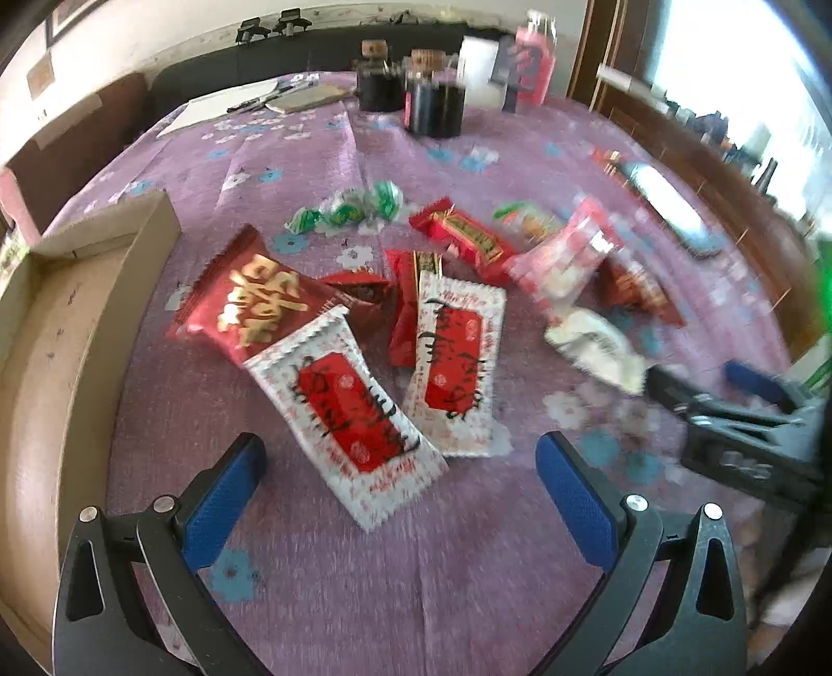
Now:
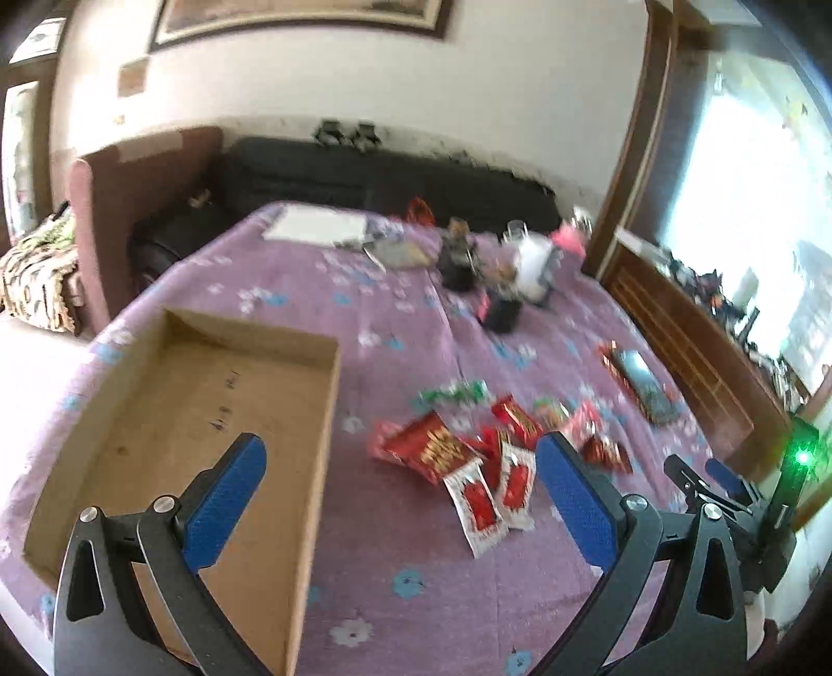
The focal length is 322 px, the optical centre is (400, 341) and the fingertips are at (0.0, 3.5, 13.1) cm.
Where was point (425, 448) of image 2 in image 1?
[226, 303]
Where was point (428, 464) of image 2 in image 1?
[229, 332]
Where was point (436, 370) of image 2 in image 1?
[322, 189]
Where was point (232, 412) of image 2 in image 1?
[64, 332]
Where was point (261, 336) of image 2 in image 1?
[96, 230]
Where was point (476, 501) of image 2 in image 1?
[334, 407]
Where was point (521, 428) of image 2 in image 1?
[470, 247]
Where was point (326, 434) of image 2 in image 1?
[95, 322]
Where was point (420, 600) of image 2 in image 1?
[260, 611]
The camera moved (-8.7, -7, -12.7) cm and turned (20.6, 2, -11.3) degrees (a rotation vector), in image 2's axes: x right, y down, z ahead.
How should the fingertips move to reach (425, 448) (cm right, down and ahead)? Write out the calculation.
In image 1: (226, 303)
Lens distortion: large, but it mostly cancels out here
With the camera's turn undone = (226, 303) rotated by (-20.6, -2, 11.3) degrees = (210, 384)
Shift in x = 210 - 425 = -215 px
Pixels from centre = 210 - 400 = -190 px
Depth = (focal length × move right - pixels from centre × move ahead) / shift = (322 × (-8.7) - (-190) × (-12.7)) / (-215) = (-2801.4 - 2413) / (-215) = -5214.4 / (-215) = 24.3 cm
Right of the camera ≈ 1.9 cm
Down from the camera ≈ 8.4 cm
From the fingertips = (right, down, depth) - fingertips = (1.9, 8.4, 24.3) - (0.0, 3.5, 13.1) = (1.9, 4.9, 11.2) cm
Between the fingers? no
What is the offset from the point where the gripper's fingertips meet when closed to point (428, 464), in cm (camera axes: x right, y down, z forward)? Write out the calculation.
In image 1: (229, 332)
Lens distortion: large, but it mostly cancels out here
With the camera's turn undone = (229, 332) rotated by (-20.6, -2, 11.3) degrees = (201, 414)
Shift in x = 201 - 428 = -227 px
Pixels from centre = 201 - 400 = -199 px
Depth = (focal length × move right - pixels from centre × move ahead) / shift = (322 × (-8.7) - (-199) × (-12.7)) / (-227) = (-2801.4 - 2527.3) / (-227) = -5328.7 / (-227) = 23.5 cm
Right of the camera ≈ 2.1 cm
Down from the camera ≈ 9.4 cm
From the fingertips = (right, down, depth) - fingertips = (2.1, 9.4, 23.5) - (0.0, 3.5, 13.1) = (2.1, 5.9, 10.4) cm
Between the fingers? no
